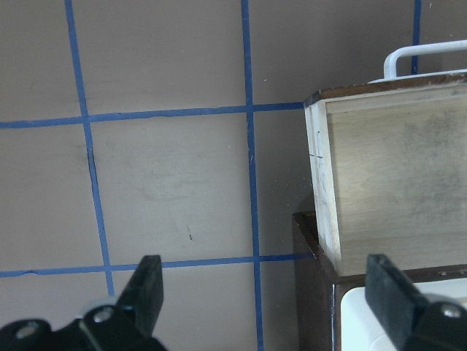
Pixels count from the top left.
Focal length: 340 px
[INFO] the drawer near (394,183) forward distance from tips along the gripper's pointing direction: 10 inches.
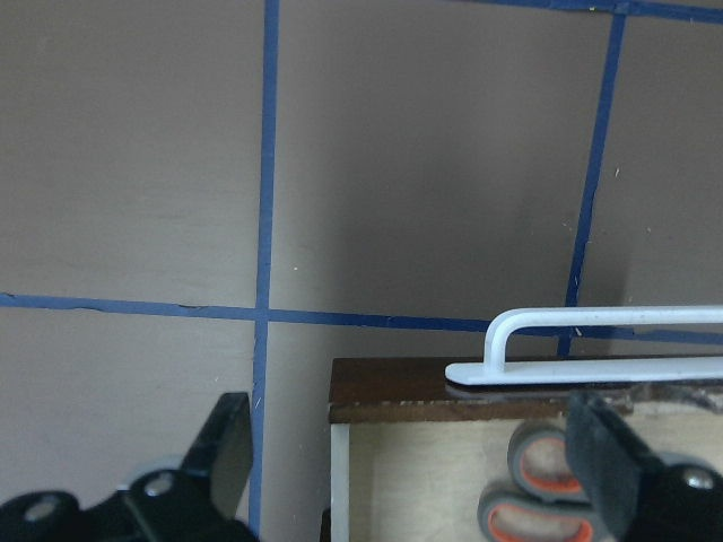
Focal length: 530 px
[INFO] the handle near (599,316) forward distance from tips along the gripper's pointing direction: 4 inches.
